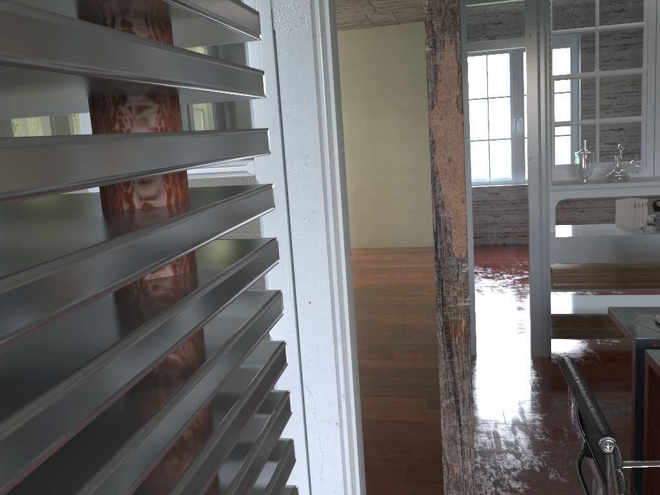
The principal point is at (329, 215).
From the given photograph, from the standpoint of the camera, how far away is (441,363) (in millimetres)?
1200

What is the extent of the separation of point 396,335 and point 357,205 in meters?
3.53

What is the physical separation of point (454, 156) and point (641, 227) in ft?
10.7

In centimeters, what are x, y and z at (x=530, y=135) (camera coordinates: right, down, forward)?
(134, -54, 382)

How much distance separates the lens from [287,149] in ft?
4.80

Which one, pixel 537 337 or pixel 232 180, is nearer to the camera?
pixel 232 180

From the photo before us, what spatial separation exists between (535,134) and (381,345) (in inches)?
76.2

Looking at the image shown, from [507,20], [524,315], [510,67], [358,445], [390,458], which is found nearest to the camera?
[358,445]

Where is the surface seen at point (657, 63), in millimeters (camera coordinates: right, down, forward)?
(2238, -1039, 3897)

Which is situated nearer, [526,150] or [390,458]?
[390,458]

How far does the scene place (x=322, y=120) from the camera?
145 cm

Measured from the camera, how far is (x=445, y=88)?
3.64ft

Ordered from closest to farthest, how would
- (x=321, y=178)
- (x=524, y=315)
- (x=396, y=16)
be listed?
(x=321, y=178) < (x=524, y=315) < (x=396, y=16)

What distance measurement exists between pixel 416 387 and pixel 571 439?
3.28ft

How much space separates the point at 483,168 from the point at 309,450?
260 inches

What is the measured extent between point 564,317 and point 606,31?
6.59 feet

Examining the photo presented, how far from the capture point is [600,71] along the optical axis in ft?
13.0

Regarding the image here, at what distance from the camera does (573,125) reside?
4.07 meters

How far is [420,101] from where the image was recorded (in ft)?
24.9

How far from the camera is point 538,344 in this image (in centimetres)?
403

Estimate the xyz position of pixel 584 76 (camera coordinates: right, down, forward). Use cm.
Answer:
(179, -98, 400)

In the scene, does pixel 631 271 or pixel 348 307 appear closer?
pixel 348 307

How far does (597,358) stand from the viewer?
3948mm
